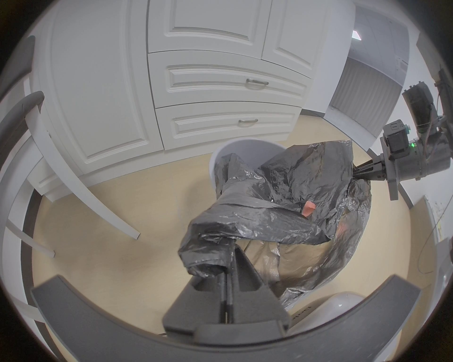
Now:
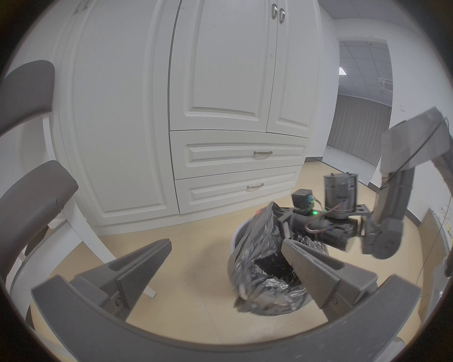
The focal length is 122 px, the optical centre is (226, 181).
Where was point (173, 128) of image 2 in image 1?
[151, 49]
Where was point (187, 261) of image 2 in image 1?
[172, 199]
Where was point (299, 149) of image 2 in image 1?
[300, 88]
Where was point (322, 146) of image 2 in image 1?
[325, 102]
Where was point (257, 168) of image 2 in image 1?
[250, 100]
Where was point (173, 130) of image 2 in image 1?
[152, 52]
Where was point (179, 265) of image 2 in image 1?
[164, 203]
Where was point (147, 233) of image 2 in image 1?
[132, 175]
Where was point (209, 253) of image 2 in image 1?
[196, 190]
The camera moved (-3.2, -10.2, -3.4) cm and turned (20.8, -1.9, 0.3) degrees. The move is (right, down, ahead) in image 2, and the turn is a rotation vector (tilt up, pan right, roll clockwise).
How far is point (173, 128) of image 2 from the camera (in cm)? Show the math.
Match in image 1: (151, 49)
Lens distortion: too large to triangulate
Depth by eye ≈ 35.8 cm
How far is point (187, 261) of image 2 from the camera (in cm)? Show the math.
Match in image 1: (172, 199)
Lens distortion: too large to triangulate
Depth by eye ≈ 41.8 cm
